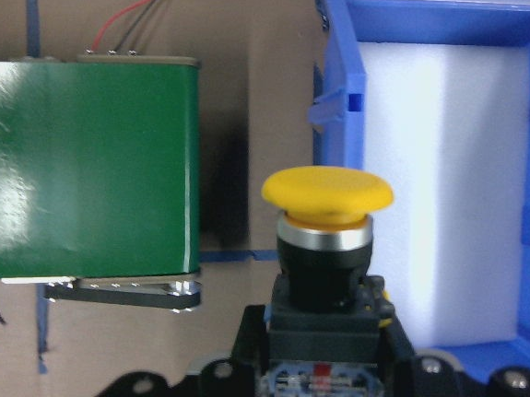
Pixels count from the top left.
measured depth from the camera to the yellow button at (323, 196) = 13.2 centimeters
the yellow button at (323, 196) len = 4.3 centimeters
